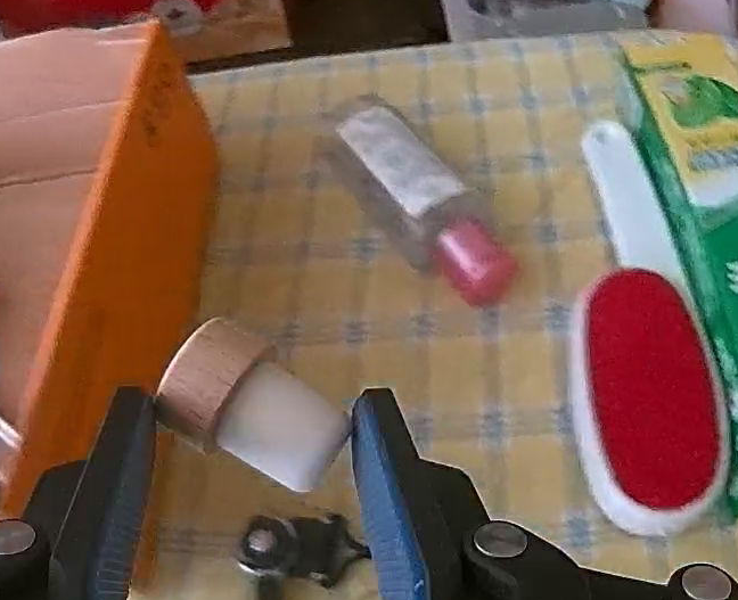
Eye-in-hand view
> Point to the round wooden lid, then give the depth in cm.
(x=253, y=396), 12 centimetres
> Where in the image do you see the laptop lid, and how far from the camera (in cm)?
not in this picture
